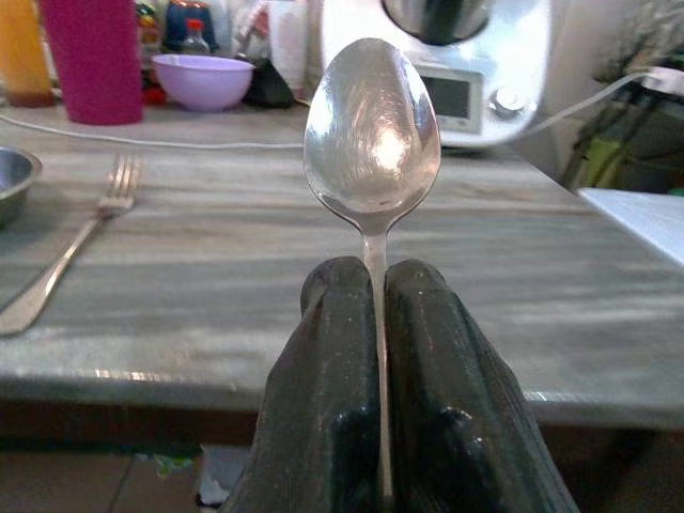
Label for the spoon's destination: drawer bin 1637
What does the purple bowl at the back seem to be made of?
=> It seems to be made of plastic.
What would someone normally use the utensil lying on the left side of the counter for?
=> It is a fork, normally used for picking up and eating food.
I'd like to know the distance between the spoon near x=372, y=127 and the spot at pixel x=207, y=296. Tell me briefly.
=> My estimate is 157 mm.
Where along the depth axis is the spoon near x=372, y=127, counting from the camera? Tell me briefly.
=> I'd say 124 mm.
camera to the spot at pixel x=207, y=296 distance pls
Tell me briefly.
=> Maybe 242 mm.
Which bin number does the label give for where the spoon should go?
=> Drawer bin 1637
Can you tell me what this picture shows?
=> Two dark gripper fingers hold a metal spoon upright in front of a grey counter with a fork, bowls and a white kitchen appliance on it.
